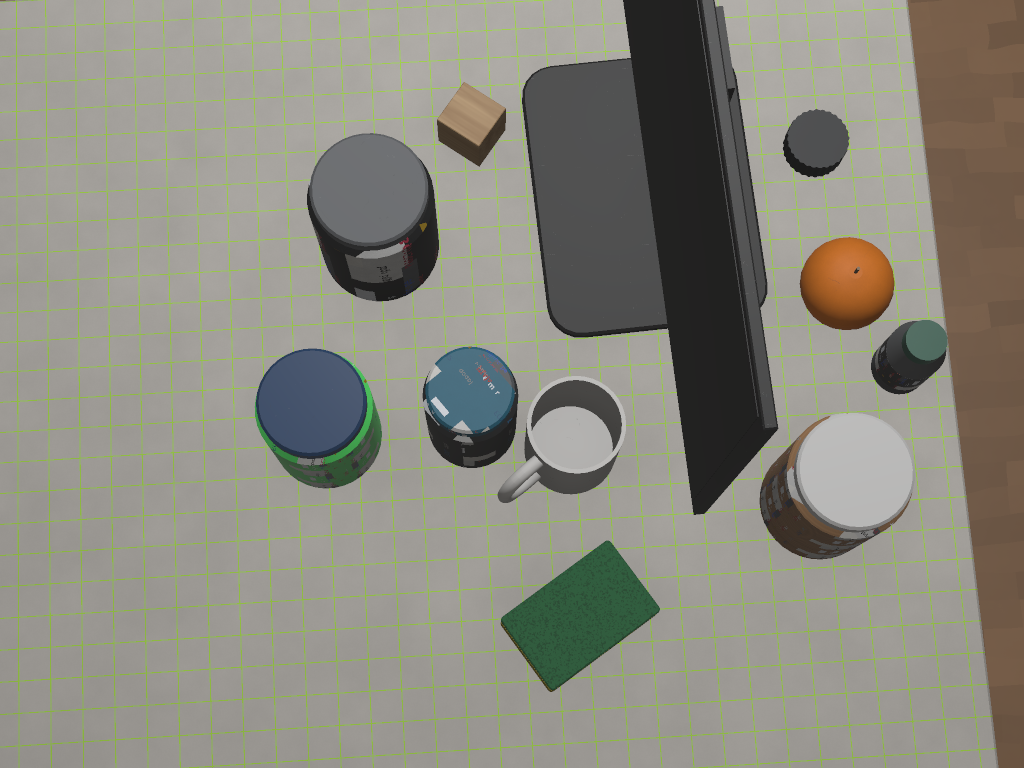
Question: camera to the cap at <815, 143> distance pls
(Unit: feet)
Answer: 4.4 feet

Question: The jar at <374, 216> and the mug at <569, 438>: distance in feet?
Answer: 0.8 feet

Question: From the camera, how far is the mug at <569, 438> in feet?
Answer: 4.3 feet

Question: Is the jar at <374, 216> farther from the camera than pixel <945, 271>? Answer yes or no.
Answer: no

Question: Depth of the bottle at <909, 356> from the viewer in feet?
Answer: 4.1 feet

